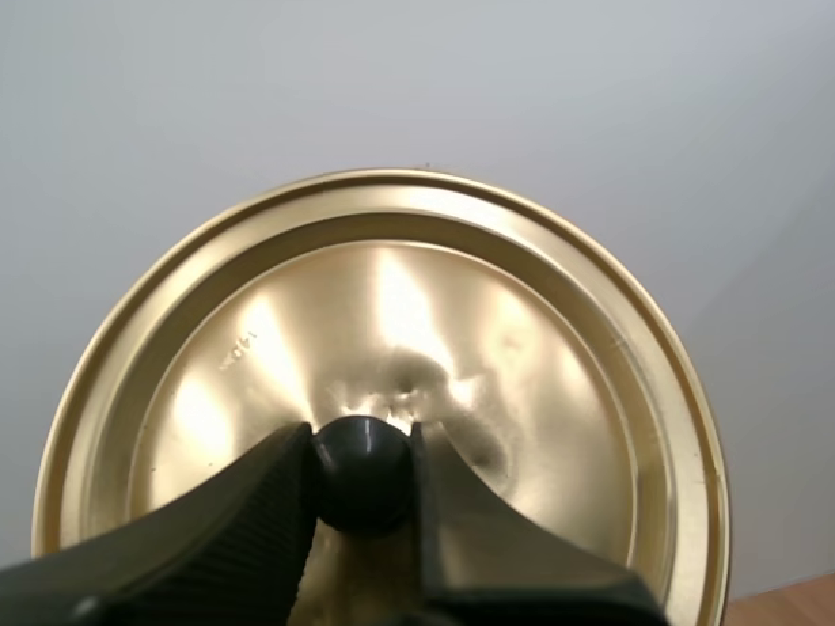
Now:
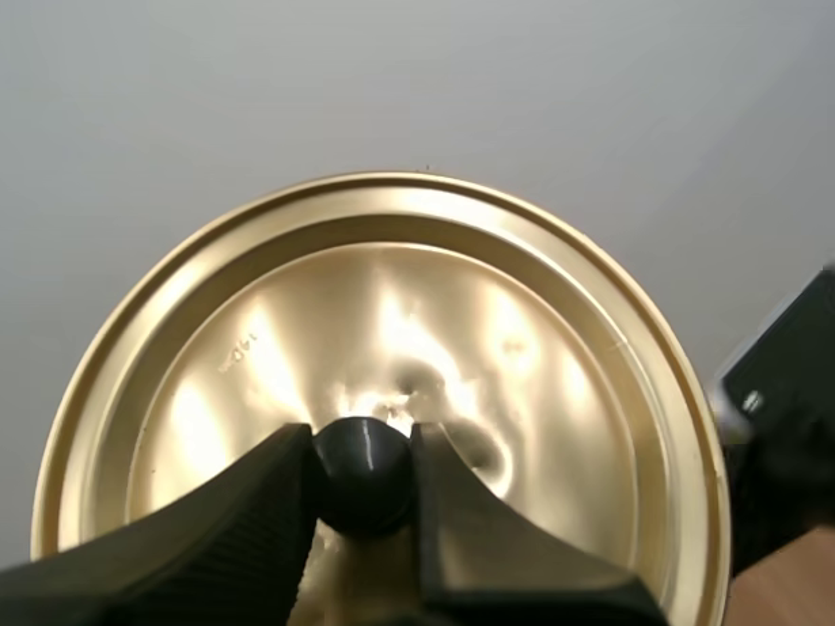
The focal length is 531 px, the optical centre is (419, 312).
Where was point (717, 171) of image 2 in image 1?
[724, 289]
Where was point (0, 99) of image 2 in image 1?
[109, 235]
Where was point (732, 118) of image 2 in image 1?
[733, 243]
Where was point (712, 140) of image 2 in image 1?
[716, 262]
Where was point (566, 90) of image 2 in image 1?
[580, 221]
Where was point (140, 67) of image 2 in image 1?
[220, 207]
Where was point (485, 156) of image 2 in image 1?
hidden
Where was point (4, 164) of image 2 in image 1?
[103, 285]
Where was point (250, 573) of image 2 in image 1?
on the gripper
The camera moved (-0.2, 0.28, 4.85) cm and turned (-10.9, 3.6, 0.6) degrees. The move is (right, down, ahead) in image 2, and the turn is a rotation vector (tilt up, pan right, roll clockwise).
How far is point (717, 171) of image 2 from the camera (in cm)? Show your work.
Same point in image 1: (724, 289)
Lens distortion: small
With the camera's turn undone = (724, 289) rotated by (10.9, -3.6, -0.6) degrees = (688, 185)
Parallax in x = 688 − 717 = -29 px
Pixels from centre = 688 − 419 = 269 px
Depth = (focal length × move right − pixels from centre × move ahead) ÷ parallax = (531 × (-0.2) − 269 × 4.85) ÷ (-29) = (-106.2 − 1304.65) ÷ (-29) = -1410.85 ÷ (-29) = 48.6 cm
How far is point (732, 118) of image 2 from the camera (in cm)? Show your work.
Same point in image 1: (733, 243)
Lens distortion: small
With the camera's turn undone = (733, 243) rotated by (10.9, -3.6, -0.6) degrees = (701, 137)
Parallax in x = 701 − 732 = -31 px
Pixels from centre = 701 − 419 = 282 px
Depth = (focal length × move right − pixels from centre × move ahead) ÷ parallax = (531 × (-0.2) − 282 × 4.85) ÷ (-31) = (-106.2 − 1367.7) ÷ (-31) = -1473.9 ÷ (-31) = 47.5 cm
